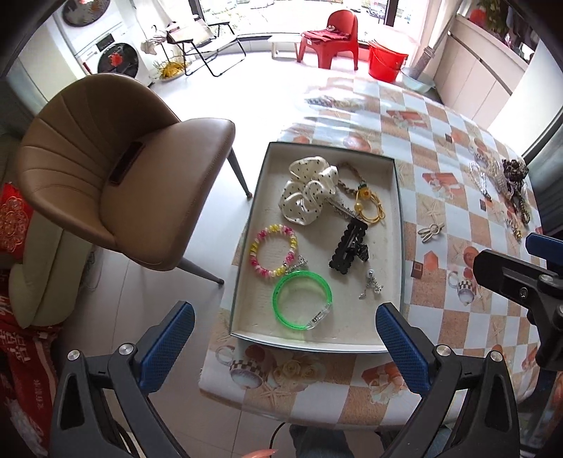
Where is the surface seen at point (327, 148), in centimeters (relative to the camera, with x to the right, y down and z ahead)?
(6.9, -14.6, 31.8)

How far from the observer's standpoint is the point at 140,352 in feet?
0.207

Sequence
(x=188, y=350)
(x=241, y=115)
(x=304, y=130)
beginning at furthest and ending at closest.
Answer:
(x=241, y=115), (x=188, y=350), (x=304, y=130)

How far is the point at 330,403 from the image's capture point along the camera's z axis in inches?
8.80

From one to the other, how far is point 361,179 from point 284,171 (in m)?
0.124

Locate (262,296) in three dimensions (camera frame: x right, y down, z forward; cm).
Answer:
(-2.9, 7.3, 28.0)

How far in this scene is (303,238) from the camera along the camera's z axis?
0.986 ft

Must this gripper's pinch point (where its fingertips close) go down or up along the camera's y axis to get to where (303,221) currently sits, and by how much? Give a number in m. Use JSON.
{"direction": "up", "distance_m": 0.061}

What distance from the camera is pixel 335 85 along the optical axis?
0.417 meters

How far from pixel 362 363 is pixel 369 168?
0.983 feet

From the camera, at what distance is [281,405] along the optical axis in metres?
0.226

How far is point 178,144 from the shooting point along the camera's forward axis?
1.780 feet

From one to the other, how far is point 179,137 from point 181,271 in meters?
0.573

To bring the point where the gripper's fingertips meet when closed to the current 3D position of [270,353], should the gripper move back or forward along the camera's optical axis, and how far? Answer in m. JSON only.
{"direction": "forward", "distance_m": 0.124}

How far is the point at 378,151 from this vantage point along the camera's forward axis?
1.154ft

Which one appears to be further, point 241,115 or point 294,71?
point 294,71

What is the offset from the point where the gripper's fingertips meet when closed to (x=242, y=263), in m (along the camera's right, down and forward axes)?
(-0.051, -0.006, 0.137)

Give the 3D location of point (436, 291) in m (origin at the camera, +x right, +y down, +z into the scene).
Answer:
(0.235, 0.078, 0.267)

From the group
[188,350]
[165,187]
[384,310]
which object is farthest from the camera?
[188,350]

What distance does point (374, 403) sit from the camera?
21.7cm

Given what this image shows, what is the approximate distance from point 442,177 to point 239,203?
0.829 meters

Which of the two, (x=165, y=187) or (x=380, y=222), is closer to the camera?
(x=380, y=222)

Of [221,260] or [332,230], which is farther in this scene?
[221,260]

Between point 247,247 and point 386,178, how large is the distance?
254mm

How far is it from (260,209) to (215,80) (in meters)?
1.724

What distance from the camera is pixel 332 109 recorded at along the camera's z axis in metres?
0.390

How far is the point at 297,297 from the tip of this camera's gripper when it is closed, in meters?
0.152
